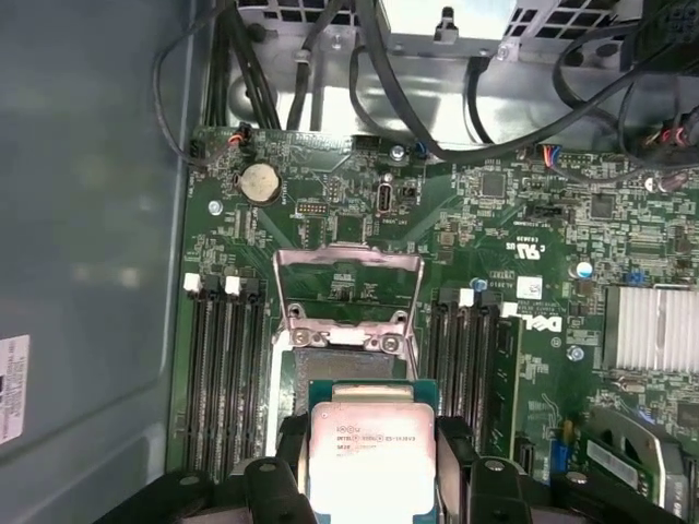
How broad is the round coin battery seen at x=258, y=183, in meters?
0.022 meters
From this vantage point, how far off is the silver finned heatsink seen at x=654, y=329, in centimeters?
21.7 centimeters
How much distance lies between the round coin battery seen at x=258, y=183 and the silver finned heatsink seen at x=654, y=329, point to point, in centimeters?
21.6 centimeters
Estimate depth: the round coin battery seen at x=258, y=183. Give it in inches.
8.9 inches
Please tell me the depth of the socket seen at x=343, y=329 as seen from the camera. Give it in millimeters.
219 millimeters
